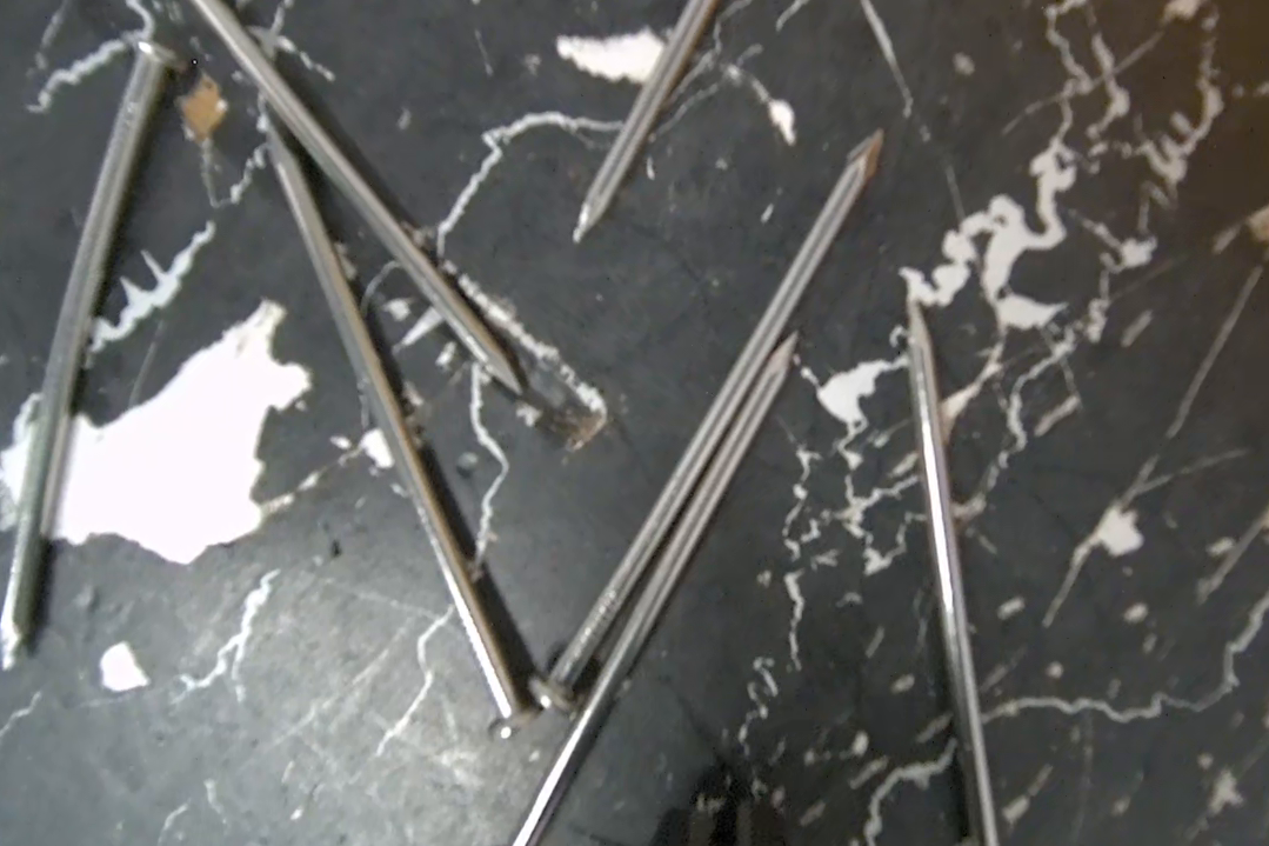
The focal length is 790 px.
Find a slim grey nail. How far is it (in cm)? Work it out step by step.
Pixel: (147, 79)
Opposite edges: (0, 644), (156, 45)
Size in the image = sqrt((156 - 0)^2 + (644 - 45)^2) = 619 px
Real size ≈ 7.2 cm
Depth = focal length * real size / size in the image = 790 * 7.2 / 619 = 9.2 cm
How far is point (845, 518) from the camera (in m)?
0.098
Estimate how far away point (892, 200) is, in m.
0.098
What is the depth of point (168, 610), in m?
0.099
